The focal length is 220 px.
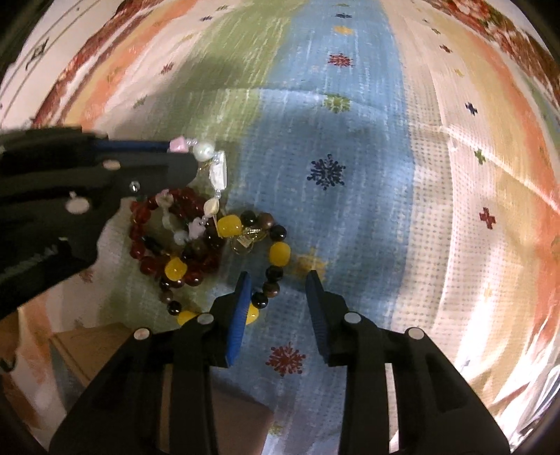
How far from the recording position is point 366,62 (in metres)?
0.140

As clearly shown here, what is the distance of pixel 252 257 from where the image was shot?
126 millimetres

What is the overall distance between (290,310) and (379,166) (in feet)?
0.344

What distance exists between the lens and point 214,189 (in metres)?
0.132

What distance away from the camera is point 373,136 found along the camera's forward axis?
12.8cm

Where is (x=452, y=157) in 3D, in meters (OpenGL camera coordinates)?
(0.133, 0.053, -0.119)

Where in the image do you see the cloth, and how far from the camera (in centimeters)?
[350, 175], 12.6 centimeters

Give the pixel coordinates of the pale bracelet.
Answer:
(214, 165)

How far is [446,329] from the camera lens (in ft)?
0.321

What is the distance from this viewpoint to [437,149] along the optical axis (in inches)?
4.76

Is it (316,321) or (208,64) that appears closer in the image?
(316,321)

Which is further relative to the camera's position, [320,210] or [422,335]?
[320,210]

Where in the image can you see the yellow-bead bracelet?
(278,254)

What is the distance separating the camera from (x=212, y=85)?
0.500 feet

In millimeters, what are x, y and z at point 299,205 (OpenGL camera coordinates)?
(11, 12, -127)

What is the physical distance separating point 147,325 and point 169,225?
0.256ft

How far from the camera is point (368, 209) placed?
12.1cm

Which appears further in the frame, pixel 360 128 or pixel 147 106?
pixel 147 106

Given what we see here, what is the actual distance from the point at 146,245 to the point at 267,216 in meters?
0.091

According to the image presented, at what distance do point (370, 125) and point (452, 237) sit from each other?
3.78 inches
